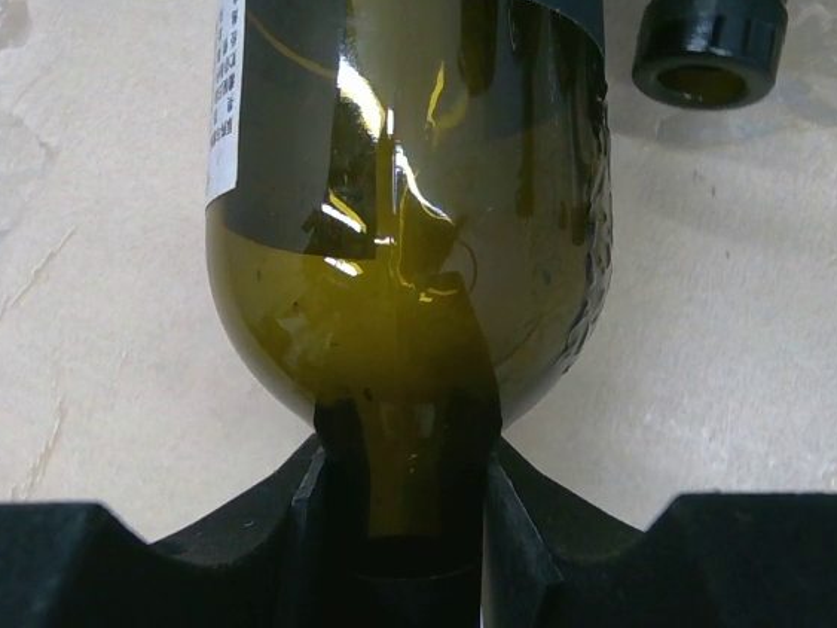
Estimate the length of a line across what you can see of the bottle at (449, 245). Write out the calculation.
True span ≈ 6.6 cm
Endpoints: (207, 245), (608, 245)
Span in the image = 608 - 207 = 401 px
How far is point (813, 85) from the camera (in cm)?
17.7
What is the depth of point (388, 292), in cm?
9.2
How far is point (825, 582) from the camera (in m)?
0.03
